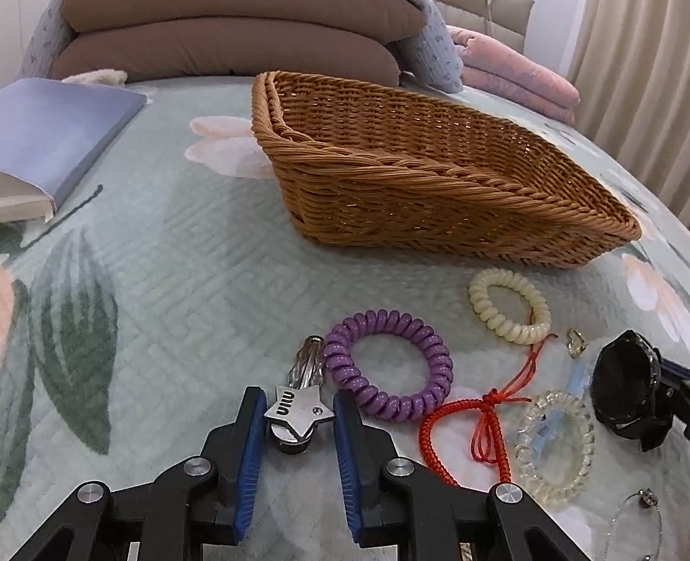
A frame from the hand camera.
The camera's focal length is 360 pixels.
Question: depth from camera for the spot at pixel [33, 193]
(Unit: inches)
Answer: Maybe 6.4 inches.

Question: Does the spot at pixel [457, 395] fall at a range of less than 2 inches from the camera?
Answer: no

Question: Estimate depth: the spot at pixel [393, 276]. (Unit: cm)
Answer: I'd say 18.9 centimeters.

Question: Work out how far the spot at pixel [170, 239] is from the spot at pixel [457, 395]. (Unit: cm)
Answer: Close to 16.3 centimeters.

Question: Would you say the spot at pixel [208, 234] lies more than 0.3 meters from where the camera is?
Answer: no

